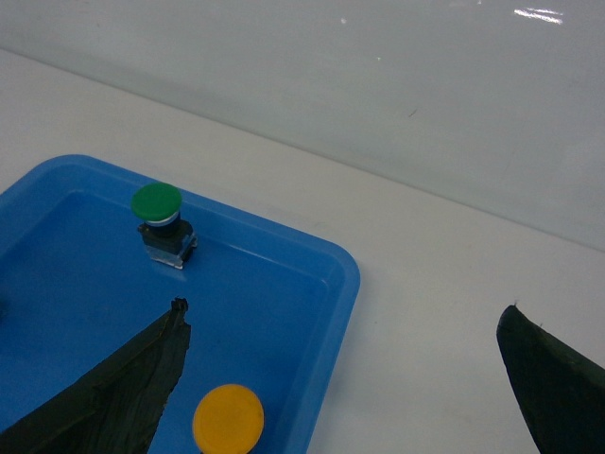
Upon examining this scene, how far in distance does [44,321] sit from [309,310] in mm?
216

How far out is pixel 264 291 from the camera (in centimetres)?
34.2

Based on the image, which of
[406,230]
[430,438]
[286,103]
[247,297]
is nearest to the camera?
[430,438]

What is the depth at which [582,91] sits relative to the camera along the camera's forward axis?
0.366m

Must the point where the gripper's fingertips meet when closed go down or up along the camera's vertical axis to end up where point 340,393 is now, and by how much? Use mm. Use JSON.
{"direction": "down", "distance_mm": 101}

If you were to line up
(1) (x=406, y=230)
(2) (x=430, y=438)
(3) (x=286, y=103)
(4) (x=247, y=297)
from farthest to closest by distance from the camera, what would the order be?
(3) (x=286, y=103)
(1) (x=406, y=230)
(4) (x=247, y=297)
(2) (x=430, y=438)

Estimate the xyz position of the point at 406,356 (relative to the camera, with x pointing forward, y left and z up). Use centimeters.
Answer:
(32.5, -8.2, -10.1)

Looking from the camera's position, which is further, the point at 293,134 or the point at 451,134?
the point at 293,134

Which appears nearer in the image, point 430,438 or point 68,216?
point 430,438

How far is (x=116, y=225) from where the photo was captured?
1.208 feet

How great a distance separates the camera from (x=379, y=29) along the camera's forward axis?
394 millimetres

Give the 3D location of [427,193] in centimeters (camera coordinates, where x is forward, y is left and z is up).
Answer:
(44.9, -13.9, 5.2)

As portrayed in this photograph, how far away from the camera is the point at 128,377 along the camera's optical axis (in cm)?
7.2

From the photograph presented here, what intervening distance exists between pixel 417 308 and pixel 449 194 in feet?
0.592

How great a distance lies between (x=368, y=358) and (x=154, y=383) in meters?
0.261

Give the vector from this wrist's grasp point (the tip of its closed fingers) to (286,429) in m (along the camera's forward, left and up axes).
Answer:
(0.156, 0.025, -0.108)

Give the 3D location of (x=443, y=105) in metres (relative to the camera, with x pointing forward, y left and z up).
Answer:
(0.414, -0.146, 0.145)

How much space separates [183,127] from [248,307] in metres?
0.268

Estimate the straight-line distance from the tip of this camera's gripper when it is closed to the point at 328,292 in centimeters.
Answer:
24.6

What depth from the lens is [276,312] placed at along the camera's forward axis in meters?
0.332

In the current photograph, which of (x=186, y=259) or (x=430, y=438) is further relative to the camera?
(x=186, y=259)

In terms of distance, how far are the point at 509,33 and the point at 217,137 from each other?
0.333 meters

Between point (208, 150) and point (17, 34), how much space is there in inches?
14.49

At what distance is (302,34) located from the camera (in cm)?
42.1

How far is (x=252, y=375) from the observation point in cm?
29.7

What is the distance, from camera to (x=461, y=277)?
381 mm

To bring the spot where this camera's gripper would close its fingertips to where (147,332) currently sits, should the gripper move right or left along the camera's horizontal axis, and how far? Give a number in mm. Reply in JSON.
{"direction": "left", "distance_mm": 46}
